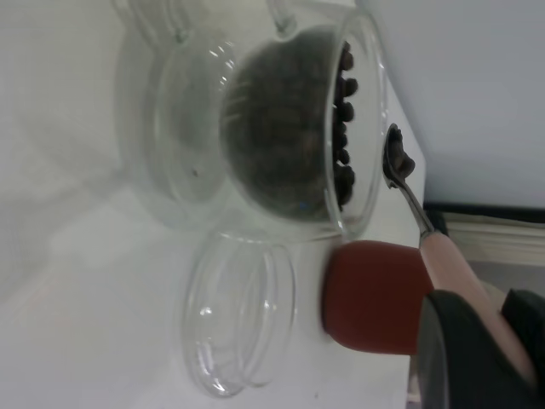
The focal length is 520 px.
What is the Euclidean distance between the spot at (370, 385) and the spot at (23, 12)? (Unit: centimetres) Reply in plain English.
Close to 56 centimeters.
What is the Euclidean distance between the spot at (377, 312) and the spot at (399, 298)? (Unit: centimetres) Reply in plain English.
Close to 2 centimeters.
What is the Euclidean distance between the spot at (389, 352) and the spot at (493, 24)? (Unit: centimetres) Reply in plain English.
Close to 32 centimeters.
